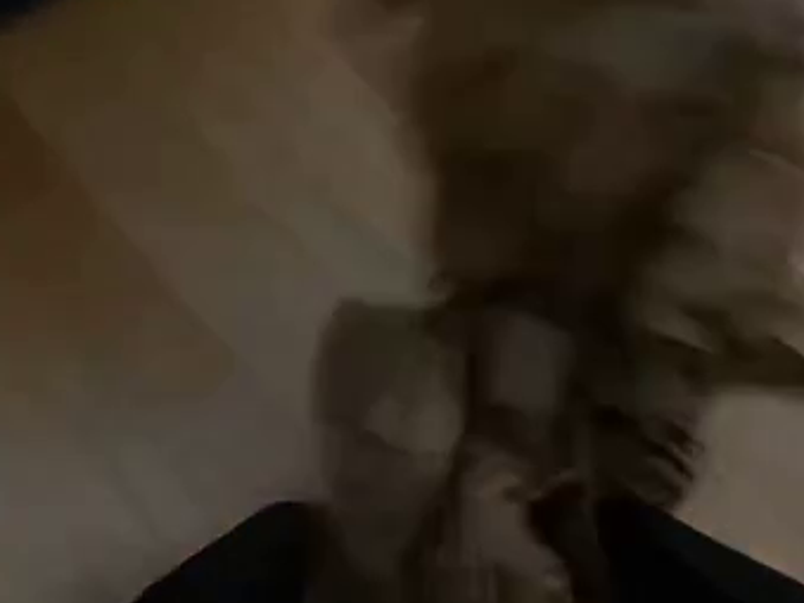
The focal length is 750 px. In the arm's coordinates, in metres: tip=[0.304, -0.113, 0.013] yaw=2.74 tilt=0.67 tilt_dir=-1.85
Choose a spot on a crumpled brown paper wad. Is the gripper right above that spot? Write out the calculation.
Crumpled brown paper wad: pixel (525, 483)
Where the gripper would land: (451, 535)
Error right in the picture: about 0.010 m
Error up in the picture: about 0.005 m
Picture right, in the arm's axes = (cos(yaw), sin(yaw)) = (cos(2.74), sin(2.74)) = (-0.920, 0.391)
Picture up, in the arm's axes = (-sin(yaw), cos(yaw)) = (-0.391, -0.920)
Move = error right * picture right + error up * picture up = 0.010 * (-0.920, 0.391) + 0.005 * (-0.391, -0.920) = (-0.011, -0.001) m
New position = tip + move = (0.304, -0.113) + (-0.011, -0.001) = (0.293, -0.114) m
Distance to move = sqrt((-0.011)^2 + (-0.001)^2) = 0.011 m
Lined up (within 0.02 m)? 0.011 < 0.02, so yes
